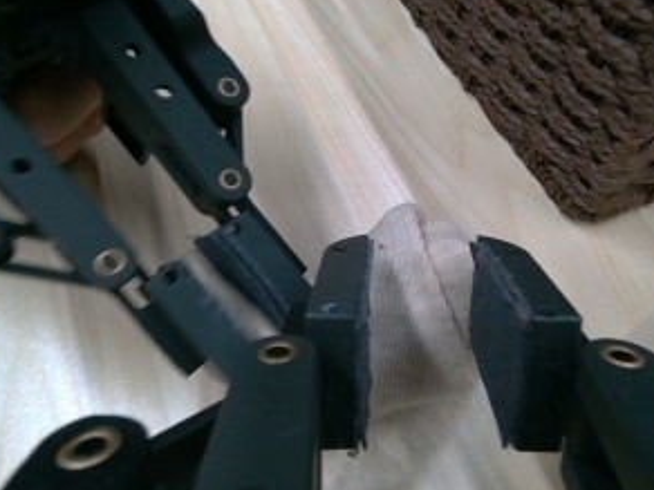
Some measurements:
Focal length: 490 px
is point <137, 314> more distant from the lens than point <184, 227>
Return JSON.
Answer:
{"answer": false}
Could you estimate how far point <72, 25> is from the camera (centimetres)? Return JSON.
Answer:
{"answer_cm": 11.3}
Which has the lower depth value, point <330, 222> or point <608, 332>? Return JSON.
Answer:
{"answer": "point <608, 332>"}
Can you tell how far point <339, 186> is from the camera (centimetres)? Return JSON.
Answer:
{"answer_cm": 19.4}
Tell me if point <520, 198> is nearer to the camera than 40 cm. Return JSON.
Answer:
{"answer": true}
